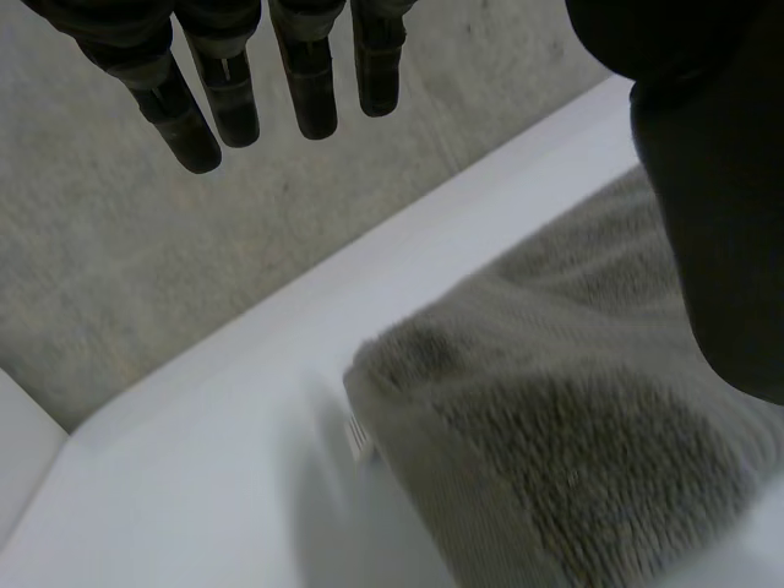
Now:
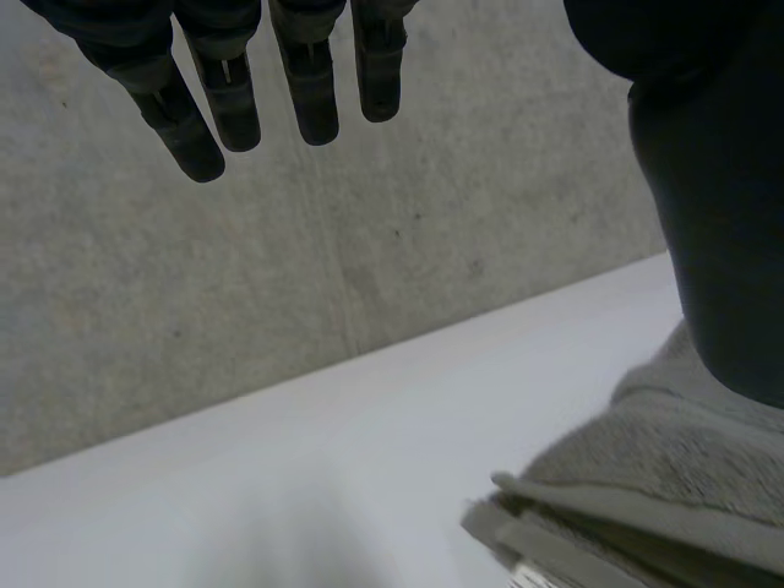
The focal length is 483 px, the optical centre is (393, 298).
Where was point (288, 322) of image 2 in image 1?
[385, 151]
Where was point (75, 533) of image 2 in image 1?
[285, 354]
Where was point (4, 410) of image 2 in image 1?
[160, 294]
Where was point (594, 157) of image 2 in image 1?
out of view
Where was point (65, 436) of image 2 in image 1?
[219, 307]
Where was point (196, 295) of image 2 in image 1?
[292, 143]
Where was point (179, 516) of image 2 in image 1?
[377, 311]
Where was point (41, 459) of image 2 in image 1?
[206, 332]
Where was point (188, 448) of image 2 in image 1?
[342, 278]
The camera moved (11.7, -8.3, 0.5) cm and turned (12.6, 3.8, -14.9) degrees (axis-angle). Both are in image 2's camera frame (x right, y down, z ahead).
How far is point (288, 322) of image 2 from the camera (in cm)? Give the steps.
In image 1: (385, 151)
Lens distortion: small
Corrected for the turn = (385, 151) rotated by (-12.6, -3.8, 14.9) degrees = (377, 259)
Disparity in x = 377 - 288 = 89 px
Pixels from centre = 377 - 393 = -16 px
Depth = (focal length * move right - pixels from centre * move ahead) / disparity = (483 * 11.7 - (-16) * 0.5) / 89 = (5651.1 - (-8)) / 89 = 5659.1 / 89 = 63.6 cm
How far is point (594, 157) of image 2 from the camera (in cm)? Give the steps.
In image 1: out of view, so can't triangulate
Depth: about 79.0 cm
